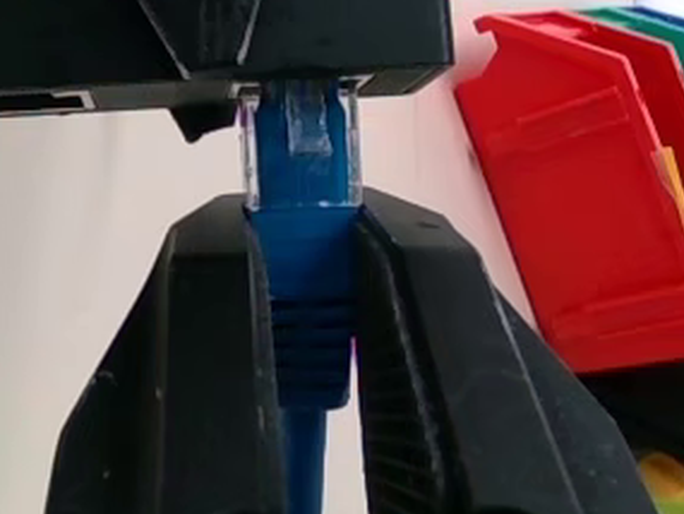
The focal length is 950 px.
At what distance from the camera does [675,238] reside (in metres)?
0.504

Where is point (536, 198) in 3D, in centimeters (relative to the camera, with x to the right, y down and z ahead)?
(10.5, -3.4, 54.0)

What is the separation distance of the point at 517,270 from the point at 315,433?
18.77 inches

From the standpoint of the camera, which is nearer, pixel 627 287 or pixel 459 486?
pixel 459 486

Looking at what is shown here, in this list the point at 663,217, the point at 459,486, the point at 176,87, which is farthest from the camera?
the point at 663,217

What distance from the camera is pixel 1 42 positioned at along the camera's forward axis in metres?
0.084

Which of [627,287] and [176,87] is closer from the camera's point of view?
[176,87]

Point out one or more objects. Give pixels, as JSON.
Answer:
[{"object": "blue Ethernet cable", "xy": [298, 258]}]

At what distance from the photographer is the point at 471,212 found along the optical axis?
0.531m

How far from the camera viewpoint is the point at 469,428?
66 mm

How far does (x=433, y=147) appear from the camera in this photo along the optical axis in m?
0.509

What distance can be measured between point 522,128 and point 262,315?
0.472 meters

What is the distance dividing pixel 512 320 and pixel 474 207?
0.459 meters

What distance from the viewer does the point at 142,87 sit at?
0.298ft

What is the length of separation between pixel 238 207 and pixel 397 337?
27mm

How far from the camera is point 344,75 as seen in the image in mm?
92

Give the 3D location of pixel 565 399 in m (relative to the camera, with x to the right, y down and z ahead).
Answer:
(0.016, 0.010, 0.073)

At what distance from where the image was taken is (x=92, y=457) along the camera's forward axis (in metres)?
0.067
